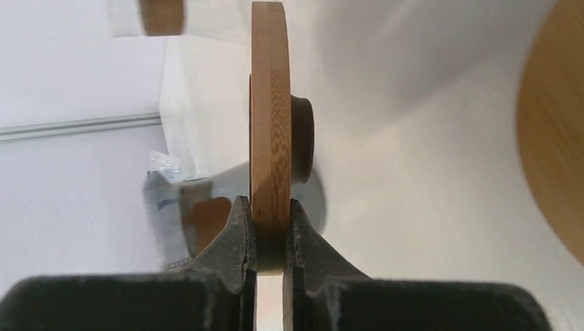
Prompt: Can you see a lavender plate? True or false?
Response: false

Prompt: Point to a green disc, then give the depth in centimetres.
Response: I don't see a green disc.

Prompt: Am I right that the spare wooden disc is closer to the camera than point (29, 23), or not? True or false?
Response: true

